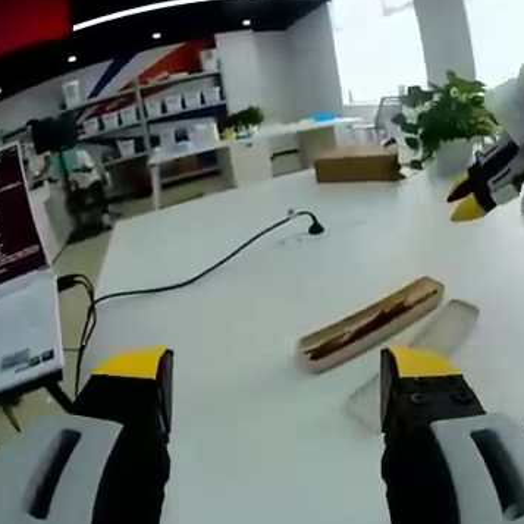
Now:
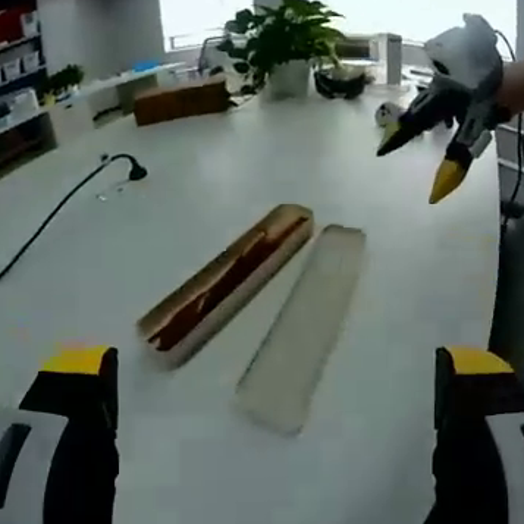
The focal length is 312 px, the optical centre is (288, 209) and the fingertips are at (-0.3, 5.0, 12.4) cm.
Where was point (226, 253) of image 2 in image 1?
[375, 306]
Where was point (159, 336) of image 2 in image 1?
[311, 351]
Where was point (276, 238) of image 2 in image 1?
[412, 302]
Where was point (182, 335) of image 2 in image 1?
[327, 354]
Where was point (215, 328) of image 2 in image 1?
[351, 355]
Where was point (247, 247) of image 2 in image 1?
[390, 305]
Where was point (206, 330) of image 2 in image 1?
[345, 355]
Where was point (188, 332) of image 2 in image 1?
[331, 353]
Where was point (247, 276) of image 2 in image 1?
[382, 325]
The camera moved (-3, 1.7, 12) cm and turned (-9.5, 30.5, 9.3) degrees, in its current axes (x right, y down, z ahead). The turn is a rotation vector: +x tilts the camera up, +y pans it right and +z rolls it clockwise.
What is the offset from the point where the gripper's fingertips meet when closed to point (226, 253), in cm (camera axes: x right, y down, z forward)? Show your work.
In image 1: (375, 306)
Lens distortion: too large to triangulate
Estimated depth ≈ 32.1 cm
Right of the camera = (x − centre x) × depth / focal length = (226 − 288) × 32.1 / 312 = -6.4 cm
Down from the camera = (y − centre y) × depth / focal length = (253 − 209) × 32.1 / 312 = 4.5 cm
Offset = (right, down, depth) − fingertips = (-6.4, 4.5, 32.1) − (-0.3, 5.0, 12.4) = (-6.1, -0.5, 19.7) cm
Between the fingers? no
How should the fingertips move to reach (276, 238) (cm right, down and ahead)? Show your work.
In image 1: (412, 302)
Lens distortion: too large to triangulate
Estimated depth ≈ 34.6 cm
Right of the camera = (x − centre x) × depth / focal length = (276 − 288) × 34.6 / 312 = -1.3 cm
Down from the camera = (y − centre y) × depth / focal length = (238 − 209) × 34.6 / 312 = 3.2 cm
Offset = (right, down, depth) − fingertips = (-1.3, 3.2, 34.6) − (-0.3, 5.0, 12.4) = (-1.0, -1.8, 22.2) cm
Between the fingers? no
